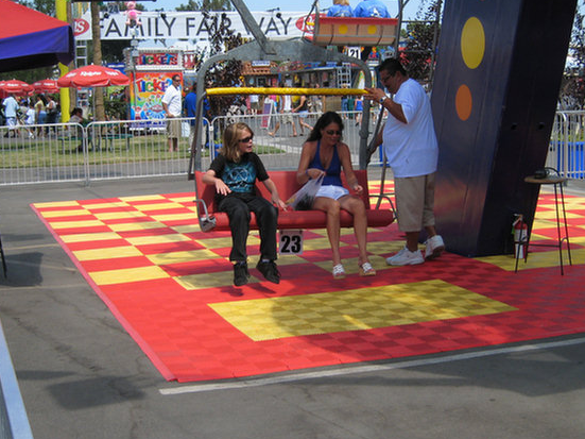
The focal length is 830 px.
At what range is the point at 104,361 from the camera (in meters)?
5.57

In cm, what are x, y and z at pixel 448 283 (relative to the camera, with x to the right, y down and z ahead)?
(144, 59, 770)

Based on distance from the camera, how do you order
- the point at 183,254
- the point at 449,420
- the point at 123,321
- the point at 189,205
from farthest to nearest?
the point at 189,205 → the point at 183,254 → the point at 123,321 → the point at 449,420

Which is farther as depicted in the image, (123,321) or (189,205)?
(189,205)

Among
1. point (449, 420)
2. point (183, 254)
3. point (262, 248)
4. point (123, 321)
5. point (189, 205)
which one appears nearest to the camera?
point (449, 420)

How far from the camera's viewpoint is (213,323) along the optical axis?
21.2 ft

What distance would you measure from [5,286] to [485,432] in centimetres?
524

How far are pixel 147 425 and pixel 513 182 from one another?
522 centimetres

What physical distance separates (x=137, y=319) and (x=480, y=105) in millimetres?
4100

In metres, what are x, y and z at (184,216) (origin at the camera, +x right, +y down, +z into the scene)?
(-1.61, -0.05, 12.32)

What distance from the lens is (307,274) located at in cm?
822

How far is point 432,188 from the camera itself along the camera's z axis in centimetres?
871

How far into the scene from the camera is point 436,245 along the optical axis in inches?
334

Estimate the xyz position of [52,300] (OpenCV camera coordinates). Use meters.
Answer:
(-2.14, 0.72, 7.37)

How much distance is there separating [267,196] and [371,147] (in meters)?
1.24

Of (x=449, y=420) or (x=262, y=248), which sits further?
(x=262, y=248)

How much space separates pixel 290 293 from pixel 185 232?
371 centimetres

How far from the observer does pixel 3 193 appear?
52.1ft

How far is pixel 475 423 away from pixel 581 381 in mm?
1014

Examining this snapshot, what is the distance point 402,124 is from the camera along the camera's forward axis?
821 cm

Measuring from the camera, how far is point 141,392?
4.96 m

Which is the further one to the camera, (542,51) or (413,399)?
(542,51)

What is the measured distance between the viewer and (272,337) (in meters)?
6.08
